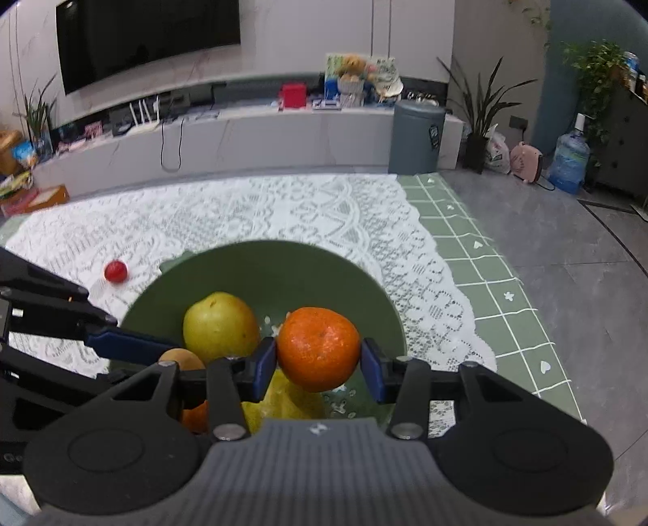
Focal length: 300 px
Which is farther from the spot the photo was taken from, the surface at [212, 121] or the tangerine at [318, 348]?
I'd go with the surface at [212, 121].
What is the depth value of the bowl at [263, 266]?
Depth: 26.2 centimeters.
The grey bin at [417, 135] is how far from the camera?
Its depth is about 124.4 centimeters.
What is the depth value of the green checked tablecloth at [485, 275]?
Roughly 34.4 centimeters from the viewpoint.
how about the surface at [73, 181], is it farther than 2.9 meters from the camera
No
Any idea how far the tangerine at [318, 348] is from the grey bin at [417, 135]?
~136.6 centimeters
